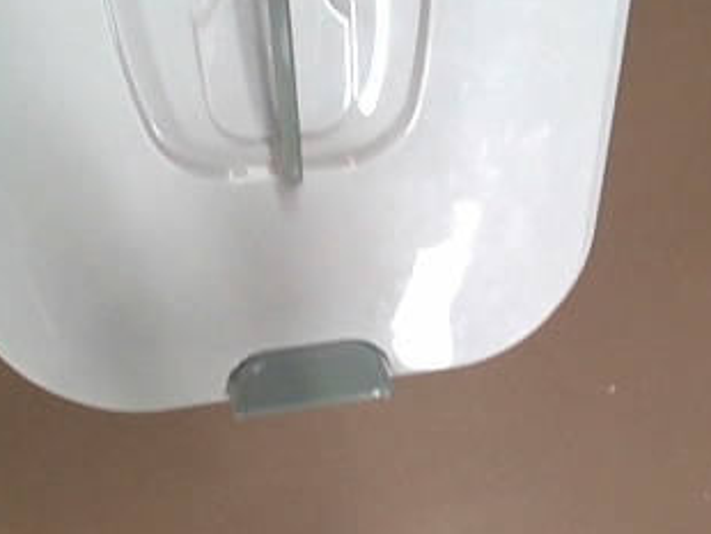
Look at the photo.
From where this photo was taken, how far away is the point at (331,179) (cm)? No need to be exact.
32

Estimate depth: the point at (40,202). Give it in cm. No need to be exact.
30

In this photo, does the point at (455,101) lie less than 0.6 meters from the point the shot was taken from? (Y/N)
Y

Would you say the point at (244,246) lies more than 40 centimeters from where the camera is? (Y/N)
N

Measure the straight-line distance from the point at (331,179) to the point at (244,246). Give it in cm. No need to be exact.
4

